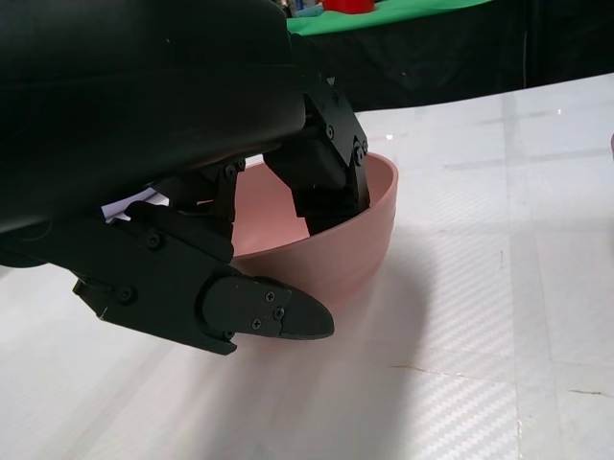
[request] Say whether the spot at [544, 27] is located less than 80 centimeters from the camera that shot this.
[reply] yes
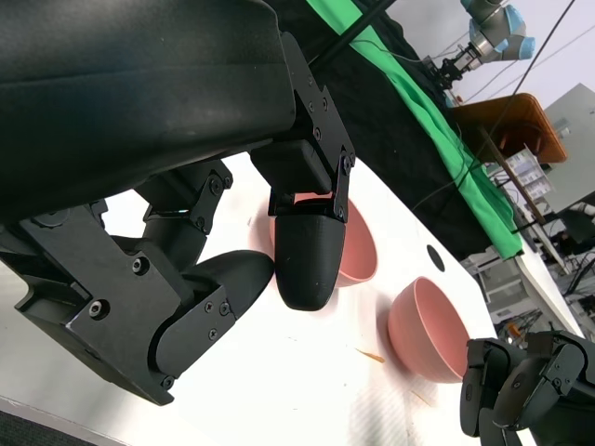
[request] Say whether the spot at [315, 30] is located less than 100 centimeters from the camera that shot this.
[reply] yes
